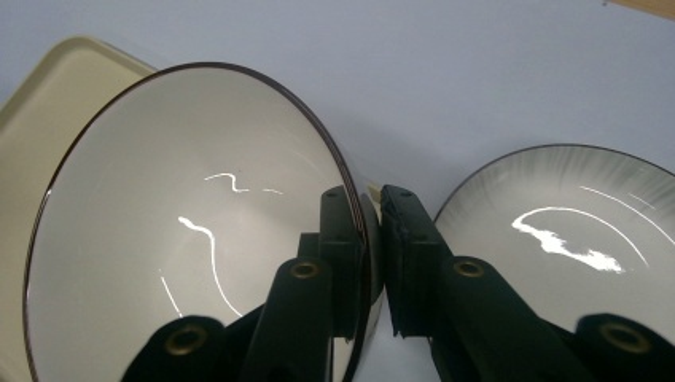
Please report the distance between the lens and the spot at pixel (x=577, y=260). Maybe 216 mm.
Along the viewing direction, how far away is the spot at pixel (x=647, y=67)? That's 251 mm.
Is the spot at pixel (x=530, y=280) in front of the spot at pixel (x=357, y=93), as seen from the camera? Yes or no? Yes.
